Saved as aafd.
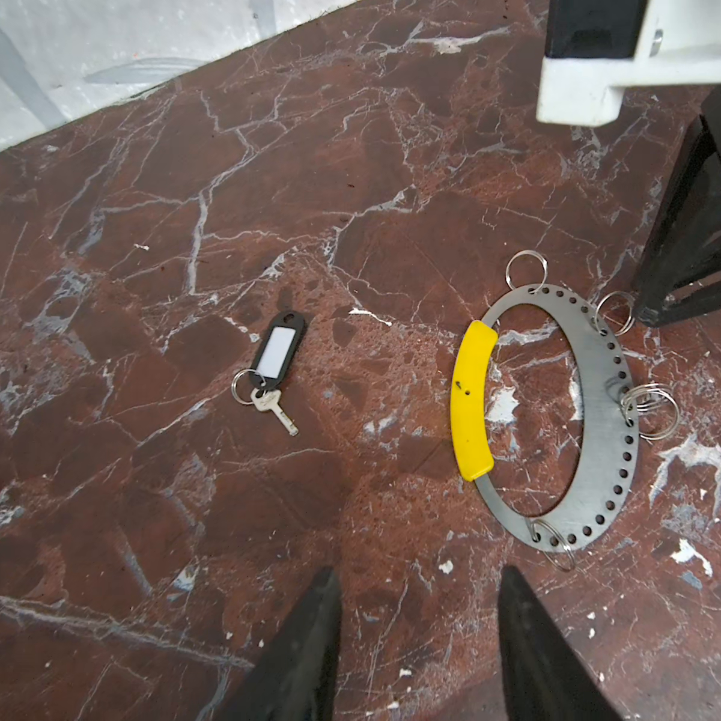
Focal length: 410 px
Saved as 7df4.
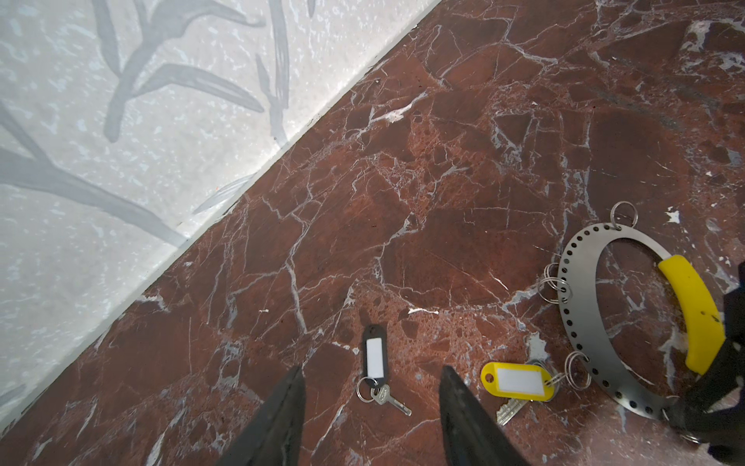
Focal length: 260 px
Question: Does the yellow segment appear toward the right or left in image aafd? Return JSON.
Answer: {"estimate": "right"}

